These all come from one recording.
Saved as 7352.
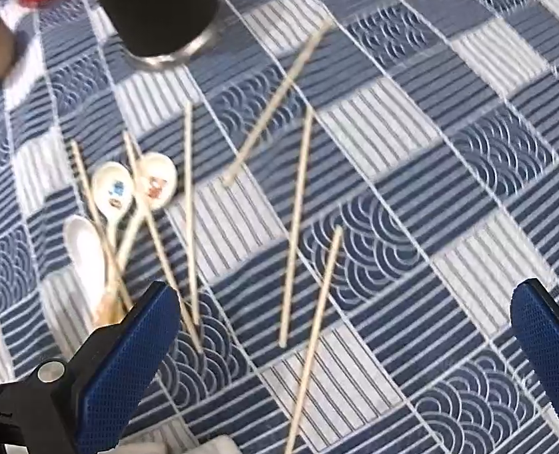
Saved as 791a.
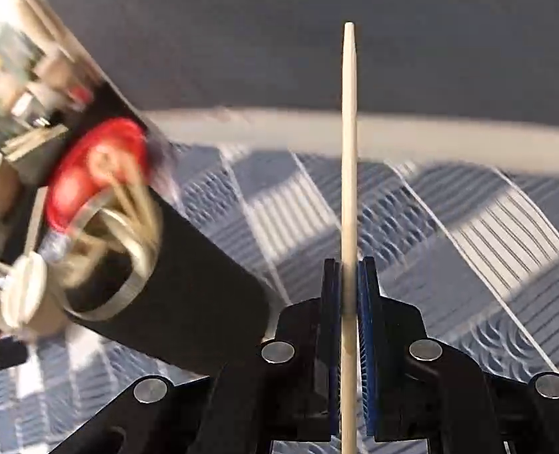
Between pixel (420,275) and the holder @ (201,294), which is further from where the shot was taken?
pixel (420,275)
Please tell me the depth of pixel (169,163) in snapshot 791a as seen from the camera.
about 54.1 cm
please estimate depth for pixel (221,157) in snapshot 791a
about 50.1 cm
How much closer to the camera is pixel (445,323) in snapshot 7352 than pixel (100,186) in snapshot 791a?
22.7 cm
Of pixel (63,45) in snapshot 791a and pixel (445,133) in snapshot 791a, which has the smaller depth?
pixel (445,133) in snapshot 791a
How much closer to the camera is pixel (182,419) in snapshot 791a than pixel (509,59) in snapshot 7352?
24.5 cm
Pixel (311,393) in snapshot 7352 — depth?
about 27.8 cm
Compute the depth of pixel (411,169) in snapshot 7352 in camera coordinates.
about 31.0 cm
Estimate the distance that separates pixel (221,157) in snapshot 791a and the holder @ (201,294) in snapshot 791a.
about 26.6 cm
